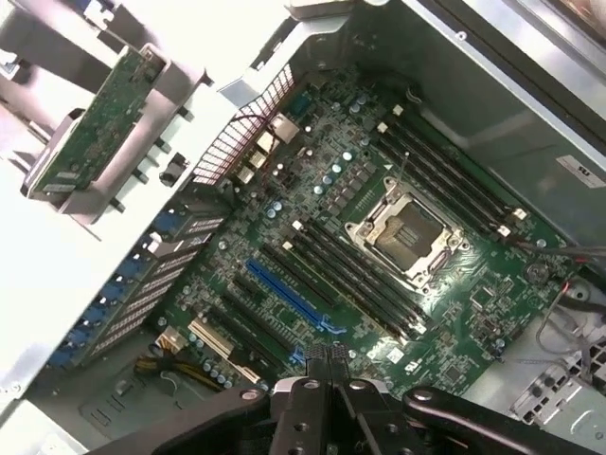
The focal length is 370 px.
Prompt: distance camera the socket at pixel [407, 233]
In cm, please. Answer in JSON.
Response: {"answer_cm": 35.1}

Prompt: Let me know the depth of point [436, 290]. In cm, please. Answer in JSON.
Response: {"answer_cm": 35.4}

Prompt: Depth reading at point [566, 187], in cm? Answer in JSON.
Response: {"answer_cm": 26.6}

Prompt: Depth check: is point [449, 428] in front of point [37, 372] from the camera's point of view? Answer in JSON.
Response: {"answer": true}

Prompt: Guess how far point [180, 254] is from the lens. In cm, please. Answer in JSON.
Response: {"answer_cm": 30.8}

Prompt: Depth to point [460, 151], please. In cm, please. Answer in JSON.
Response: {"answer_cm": 34.4}

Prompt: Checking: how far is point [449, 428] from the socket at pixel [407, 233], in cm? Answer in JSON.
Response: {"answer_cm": 27.5}

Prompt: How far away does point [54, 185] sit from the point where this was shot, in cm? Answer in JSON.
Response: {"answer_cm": 32.8}

